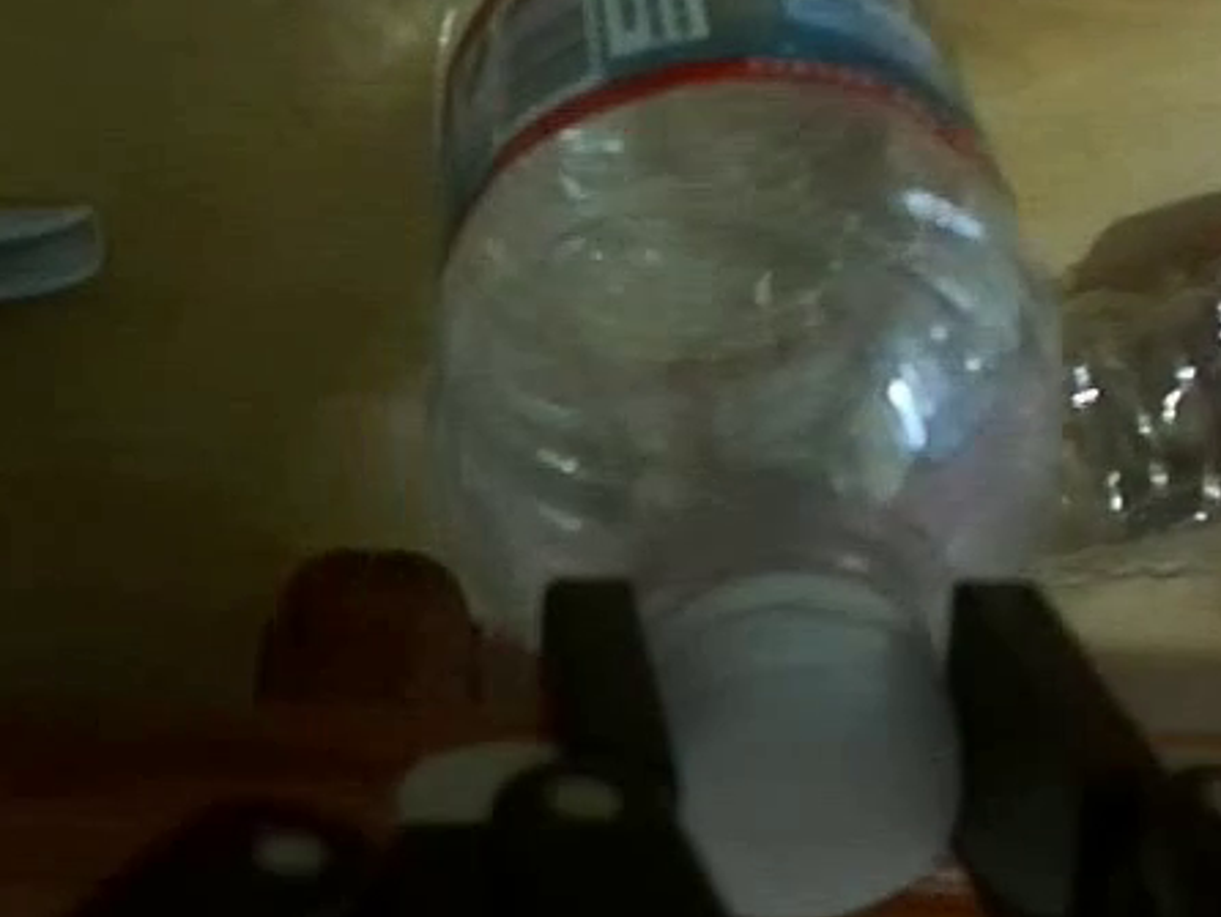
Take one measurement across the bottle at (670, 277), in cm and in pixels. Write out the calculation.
Physical span ~ 5.7 cm
Endpoints: (441, 274), (1043, 284)
Span in pixels = sqrt((1043 - 441)**2 + (284 - 274)**2) = 602 px
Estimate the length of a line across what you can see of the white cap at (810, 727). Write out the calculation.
Physical span ~ 2.8 cm
Endpoints: (783, 577), (844, 914)
Span in pixels = sqrt((844 - 783)**2 + (914 - 577)**2) = 342 px
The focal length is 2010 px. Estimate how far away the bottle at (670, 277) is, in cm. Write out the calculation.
Depth = focal length * physical span / span in pixels = 2010 * 5.7 / 602 = 19.0 cm
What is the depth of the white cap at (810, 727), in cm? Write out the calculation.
Depth = focal length * physical span / span in pixels = 2010 * 2.8 / 342 = 16.5 cm
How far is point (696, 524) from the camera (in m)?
0.171
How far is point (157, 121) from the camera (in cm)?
36.5
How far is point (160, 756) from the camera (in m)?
0.282
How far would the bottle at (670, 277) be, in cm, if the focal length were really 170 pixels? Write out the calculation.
Depth = focal length * physical span / span in pixels = 170 * 5.7 / 602 = 1.6 cm
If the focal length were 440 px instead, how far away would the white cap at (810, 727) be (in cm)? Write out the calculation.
Depth = focal length * physical span / span in pixels = 440 * 2.8 / 342 = 3.6 cm
